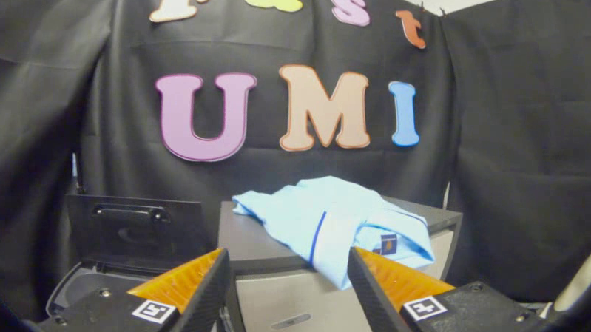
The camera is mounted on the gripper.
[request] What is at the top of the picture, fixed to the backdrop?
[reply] Colourful cut-out letters are fixed to the black cloth.
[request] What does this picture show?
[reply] A gripper with orange fingers faces a light blue cloth lying on a grey box-like unit, with black curtains and colourful letters behind it.
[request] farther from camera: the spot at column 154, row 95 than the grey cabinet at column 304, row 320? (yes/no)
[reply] Yes
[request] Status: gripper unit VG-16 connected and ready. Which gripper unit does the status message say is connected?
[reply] Unit VG-16
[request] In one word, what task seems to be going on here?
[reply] Grasping
